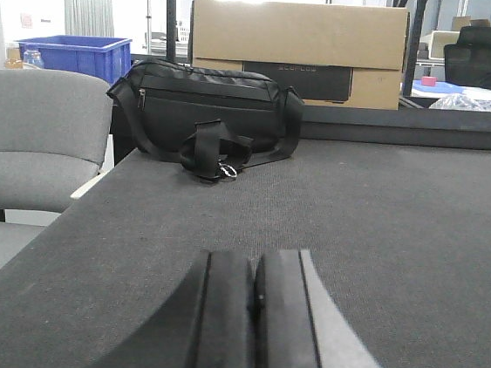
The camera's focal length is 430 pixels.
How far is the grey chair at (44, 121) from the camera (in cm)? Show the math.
Actual size: about 39.1 cm
Edges: (44, 70), (44, 210)
Size in pixels = 210 - 70 = 140 px
Distance from the camera = focal length * actual size / size in pixels = 430 * 39.1 / 140 = 120.1 cm
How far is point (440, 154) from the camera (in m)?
0.867
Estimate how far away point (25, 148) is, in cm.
121.3
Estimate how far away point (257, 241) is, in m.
0.481
